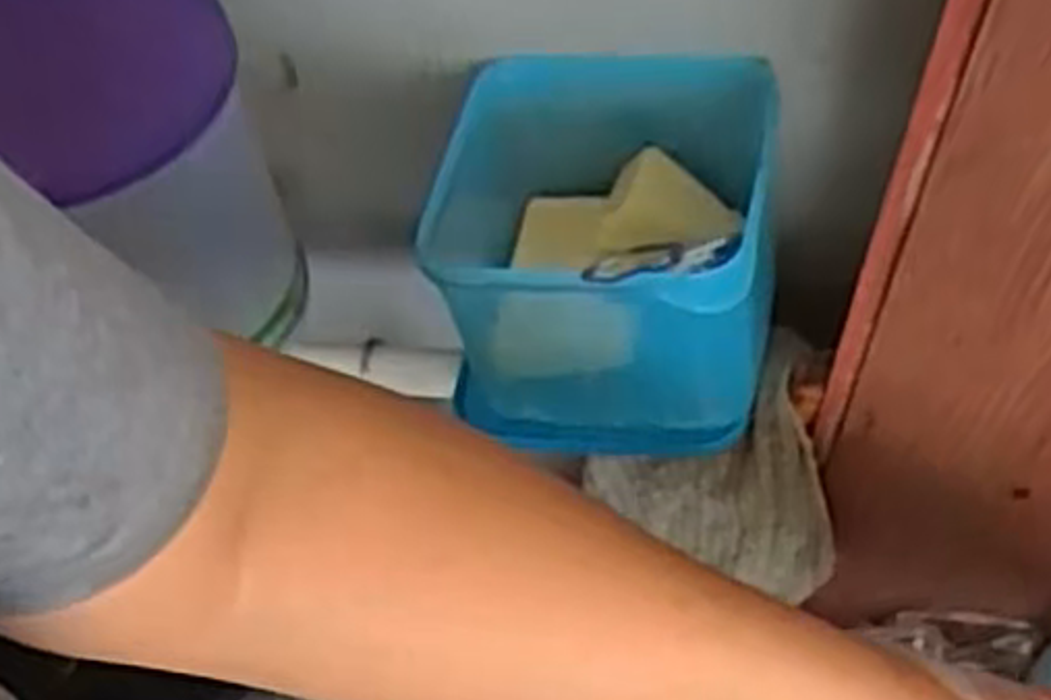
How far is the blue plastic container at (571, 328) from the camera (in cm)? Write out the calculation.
Opposite edges: (596, 56), (596, 455)
True span ≈ 16.2 cm
Apparent span = 455 − 56 = 399 px
Focal length ≈ 1430 px
Distance from the camera = focal length × true span ÷ apparent span = 1430 × 16.2 ÷ 399 = 58.1 cm
